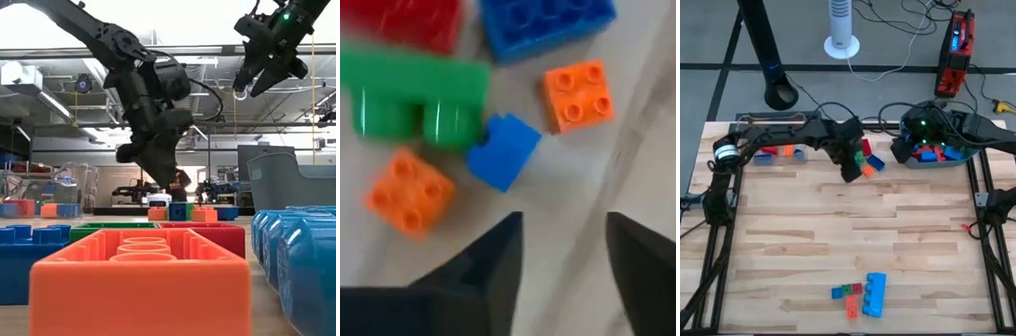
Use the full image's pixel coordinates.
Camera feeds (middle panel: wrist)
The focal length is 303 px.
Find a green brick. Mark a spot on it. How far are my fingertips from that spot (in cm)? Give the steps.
Where the fingertips would meet: pixel (566, 223), depth ≈ 11.0 cm
Green brick: pixel (413, 95), depth ≈ 12.9 cm
Forward = object depth - fingertip depth = 12.9 - 11.0 = 1.9 cm
Right of the fingertips ≈ -6.4 cm
Down from the fingertips ≈ -5.1 cm
Total distance = √(forward² + right² + down²) = √(1.9² + (-6.4)² + (-5.1)²) = 8.4 cm
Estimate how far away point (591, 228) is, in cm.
17.9
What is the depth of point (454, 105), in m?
0.133
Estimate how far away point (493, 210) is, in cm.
16.7
